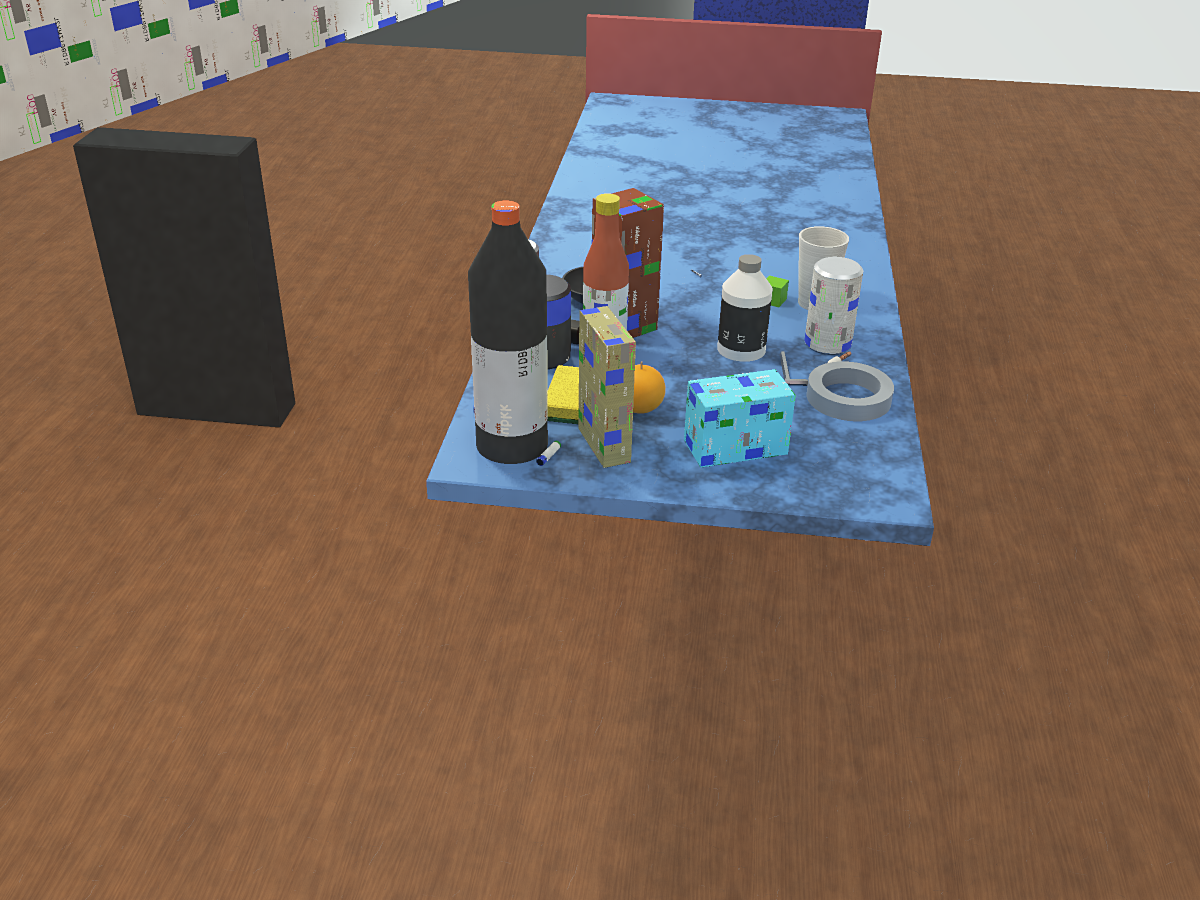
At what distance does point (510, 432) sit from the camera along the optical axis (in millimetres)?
1413

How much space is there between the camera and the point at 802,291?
1.769m

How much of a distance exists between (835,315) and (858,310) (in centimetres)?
16.5

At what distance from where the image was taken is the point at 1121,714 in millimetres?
2314

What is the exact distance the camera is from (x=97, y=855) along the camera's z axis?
200.8cm

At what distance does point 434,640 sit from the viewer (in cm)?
244.7

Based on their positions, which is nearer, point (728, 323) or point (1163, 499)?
point (728, 323)

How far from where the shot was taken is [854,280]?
5.266 feet

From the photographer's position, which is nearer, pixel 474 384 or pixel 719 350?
pixel 474 384

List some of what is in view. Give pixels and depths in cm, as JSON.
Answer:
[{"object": "battery", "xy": [548, 453], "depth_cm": 144.2}, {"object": "bottle", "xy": [745, 312], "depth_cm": 160.7}]

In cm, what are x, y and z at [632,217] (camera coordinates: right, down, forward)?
(4.3, -30.8, 158.8)

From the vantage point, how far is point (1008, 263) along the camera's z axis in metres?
3.960

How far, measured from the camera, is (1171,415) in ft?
10.518

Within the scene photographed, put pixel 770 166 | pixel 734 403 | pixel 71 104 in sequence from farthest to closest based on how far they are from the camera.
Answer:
1. pixel 71 104
2. pixel 770 166
3. pixel 734 403

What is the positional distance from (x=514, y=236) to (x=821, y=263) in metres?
0.512

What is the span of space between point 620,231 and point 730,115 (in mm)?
1004

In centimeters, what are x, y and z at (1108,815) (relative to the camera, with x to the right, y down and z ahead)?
(89.7, 64.5, 211.5)

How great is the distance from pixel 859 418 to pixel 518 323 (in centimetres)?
47.5
